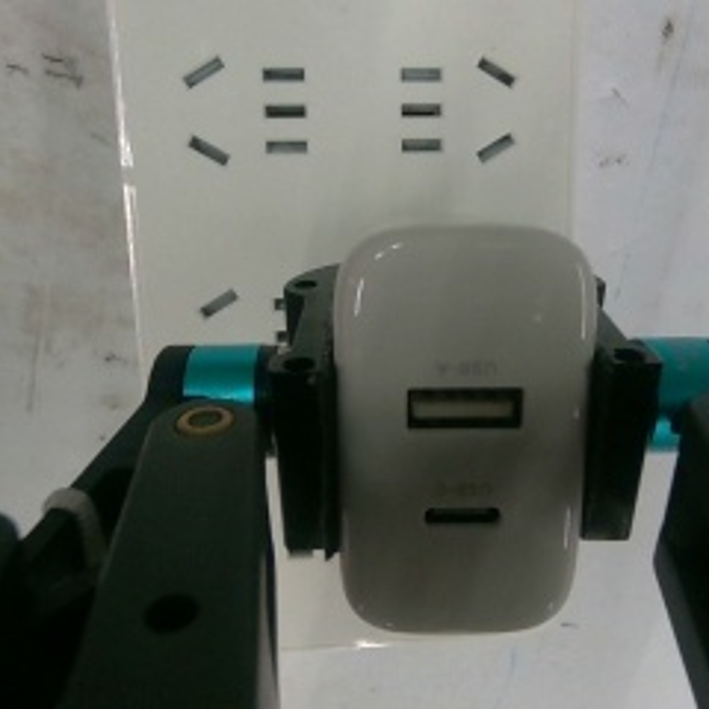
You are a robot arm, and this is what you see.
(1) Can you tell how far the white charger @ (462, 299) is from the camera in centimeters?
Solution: The camera is separated from the white charger @ (462, 299) by 7.5 cm.
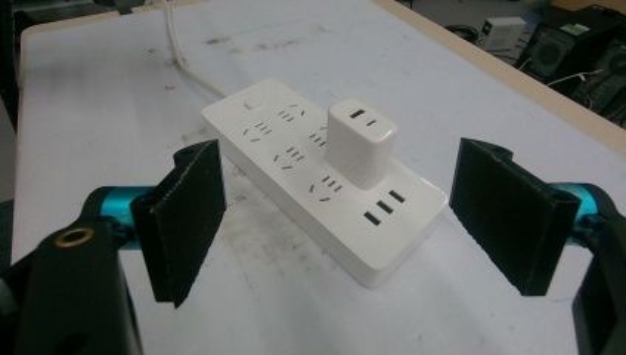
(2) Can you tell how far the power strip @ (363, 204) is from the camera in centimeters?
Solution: The camera is separated from the power strip @ (363, 204) by 22.9 cm.
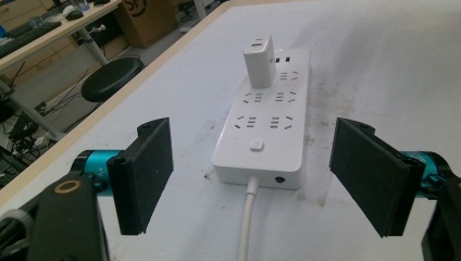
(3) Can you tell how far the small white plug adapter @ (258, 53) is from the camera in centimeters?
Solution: The camera is separated from the small white plug adapter @ (258, 53) by 26.5 cm.
